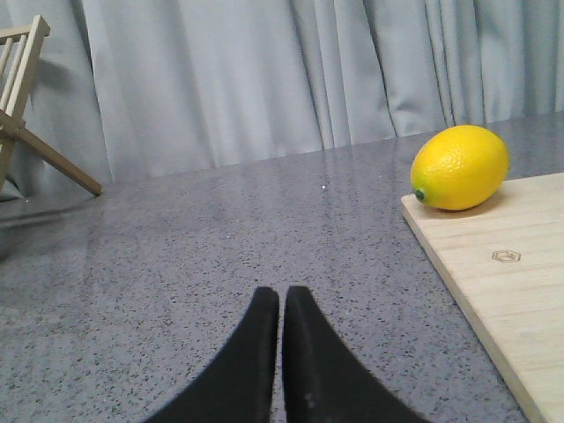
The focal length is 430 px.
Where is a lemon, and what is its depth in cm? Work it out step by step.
Position in the image: (461, 166)
Edges: (460, 125), (460, 209)
Size in the image = 209 − 125 = 84 px
True size ≈ 6.9 cm
Depth = focal length × true size ÷ size in the image = 430 × 6.9 ÷ 84 = 35.3 cm
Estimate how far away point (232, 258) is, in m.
0.396
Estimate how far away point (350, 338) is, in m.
0.263
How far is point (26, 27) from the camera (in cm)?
61.8
